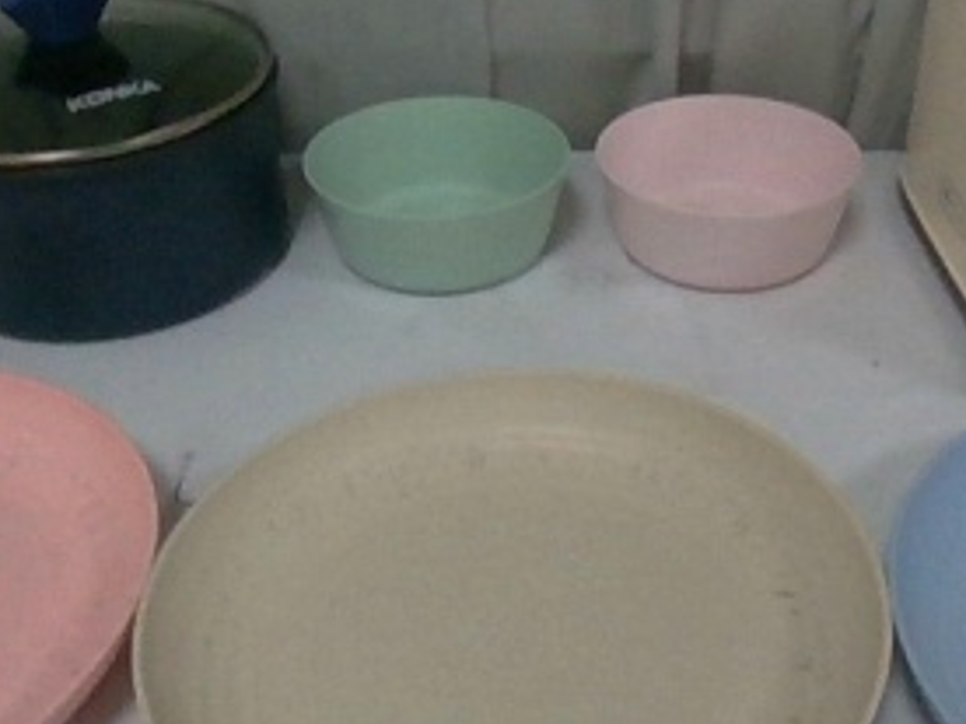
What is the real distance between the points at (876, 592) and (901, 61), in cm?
32.8
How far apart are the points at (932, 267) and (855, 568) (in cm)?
23.1
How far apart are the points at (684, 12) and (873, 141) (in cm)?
12.1
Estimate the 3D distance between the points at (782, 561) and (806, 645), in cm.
3.9
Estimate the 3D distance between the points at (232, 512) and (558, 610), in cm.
11.5
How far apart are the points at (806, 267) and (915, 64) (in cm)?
10.9
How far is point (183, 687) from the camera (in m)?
0.388
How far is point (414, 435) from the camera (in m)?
0.498
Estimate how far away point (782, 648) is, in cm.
41.7
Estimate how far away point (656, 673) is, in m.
0.410
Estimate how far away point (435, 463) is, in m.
0.489
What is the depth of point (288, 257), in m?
0.629
